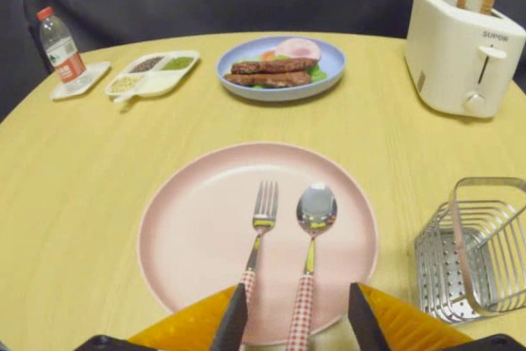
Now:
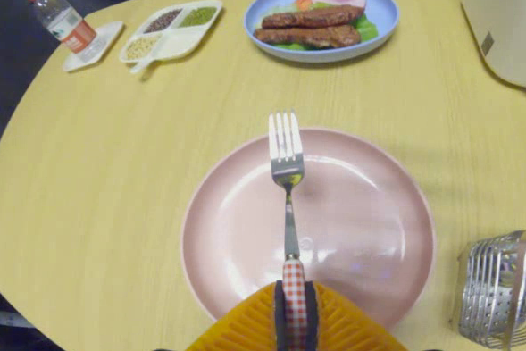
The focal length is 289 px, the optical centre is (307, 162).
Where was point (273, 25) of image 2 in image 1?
[240, 71]
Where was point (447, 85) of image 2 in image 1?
[387, 118]
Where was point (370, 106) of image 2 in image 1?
[317, 135]
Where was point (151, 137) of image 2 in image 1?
[124, 155]
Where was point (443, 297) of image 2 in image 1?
[397, 294]
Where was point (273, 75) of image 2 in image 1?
[237, 111]
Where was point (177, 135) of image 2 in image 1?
[148, 155]
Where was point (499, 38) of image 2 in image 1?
[430, 73]
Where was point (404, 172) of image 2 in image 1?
[343, 177]
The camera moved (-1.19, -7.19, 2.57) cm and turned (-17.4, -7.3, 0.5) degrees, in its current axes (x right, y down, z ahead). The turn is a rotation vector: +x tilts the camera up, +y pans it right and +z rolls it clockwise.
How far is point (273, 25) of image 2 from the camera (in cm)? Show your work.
Same point in image 1: (240, 71)
Lens distortion: too large to triangulate
Depth by eye ~ 31.7 cm
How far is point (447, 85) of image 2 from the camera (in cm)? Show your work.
Same point in image 1: (387, 118)
Lens distortion: too large to triangulate
Depth by eye ~ 29.5 cm
